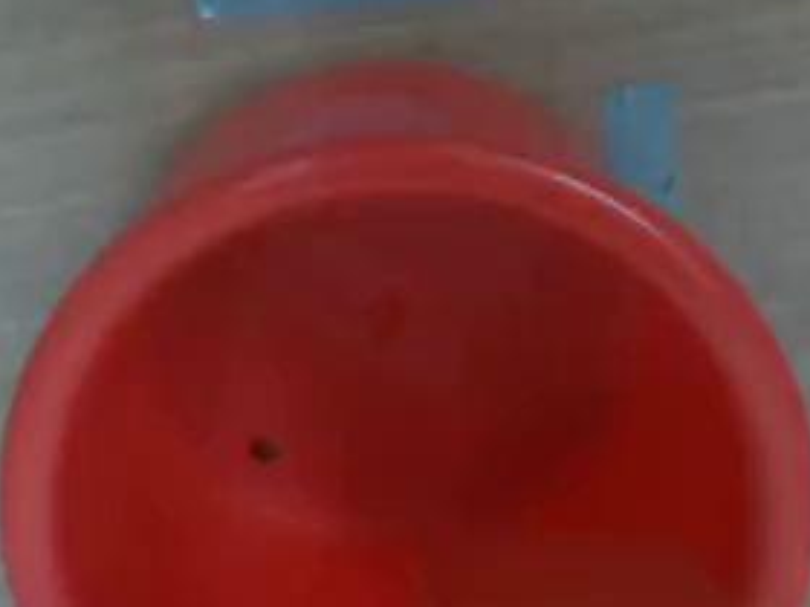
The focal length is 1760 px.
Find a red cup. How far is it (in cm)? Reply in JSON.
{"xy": [389, 342], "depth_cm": 27.2}
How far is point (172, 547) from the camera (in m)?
0.255
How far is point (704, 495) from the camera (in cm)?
22.2
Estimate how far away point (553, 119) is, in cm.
25.9
